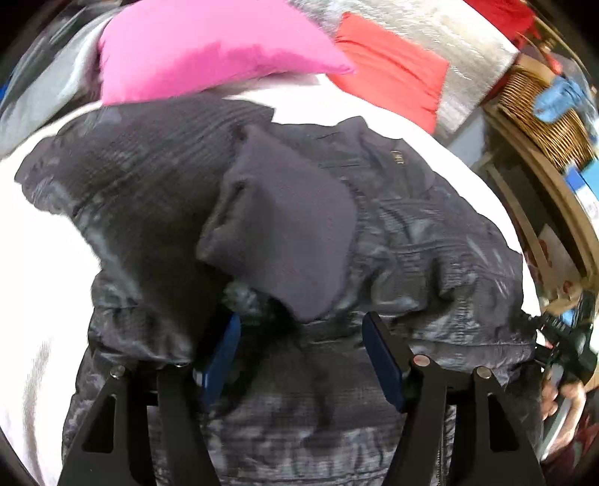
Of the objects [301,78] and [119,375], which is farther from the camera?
[301,78]

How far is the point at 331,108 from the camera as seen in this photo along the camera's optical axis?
340 mm

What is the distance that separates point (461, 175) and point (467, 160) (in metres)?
0.550

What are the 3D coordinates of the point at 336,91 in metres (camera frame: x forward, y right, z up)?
(0.384, 0.079, 0.341)

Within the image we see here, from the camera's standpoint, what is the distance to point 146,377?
61 millimetres

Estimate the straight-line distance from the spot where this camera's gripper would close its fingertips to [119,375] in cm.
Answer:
9.9

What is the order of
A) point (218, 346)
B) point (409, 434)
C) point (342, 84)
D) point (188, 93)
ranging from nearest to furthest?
point (409, 434)
point (218, 346)
point (188, 93)
point (342, 84)

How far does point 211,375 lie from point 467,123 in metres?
1.078

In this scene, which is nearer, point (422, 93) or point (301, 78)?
point (301, 78)

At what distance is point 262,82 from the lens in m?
0.303

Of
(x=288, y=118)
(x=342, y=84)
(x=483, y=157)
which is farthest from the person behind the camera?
(x=483, y=157)

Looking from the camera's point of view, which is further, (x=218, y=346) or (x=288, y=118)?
(x=288, y=118)

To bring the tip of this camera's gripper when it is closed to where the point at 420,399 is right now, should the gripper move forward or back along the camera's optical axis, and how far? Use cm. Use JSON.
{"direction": "back", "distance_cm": 7.7}

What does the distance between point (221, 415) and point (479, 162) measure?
48.40 inches

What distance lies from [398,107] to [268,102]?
411 mm

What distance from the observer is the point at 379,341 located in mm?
87

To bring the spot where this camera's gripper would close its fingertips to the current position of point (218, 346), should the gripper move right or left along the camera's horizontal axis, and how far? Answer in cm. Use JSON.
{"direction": "left", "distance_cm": 3.0}

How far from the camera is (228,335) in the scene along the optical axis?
87mm

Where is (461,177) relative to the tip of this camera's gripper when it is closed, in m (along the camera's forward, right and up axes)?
(0.292, 0.386, 0.220)

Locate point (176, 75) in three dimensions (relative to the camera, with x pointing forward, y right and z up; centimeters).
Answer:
(18.0, -14.5, 21.4)

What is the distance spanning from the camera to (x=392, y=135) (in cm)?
37.2

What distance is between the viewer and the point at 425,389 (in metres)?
0.057

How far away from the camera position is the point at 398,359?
0.073 metres

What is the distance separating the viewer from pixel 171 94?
0.645ft

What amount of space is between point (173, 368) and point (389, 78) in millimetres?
745

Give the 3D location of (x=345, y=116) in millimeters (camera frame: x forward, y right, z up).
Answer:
(346, 83, 246)

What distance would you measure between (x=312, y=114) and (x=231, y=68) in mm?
149
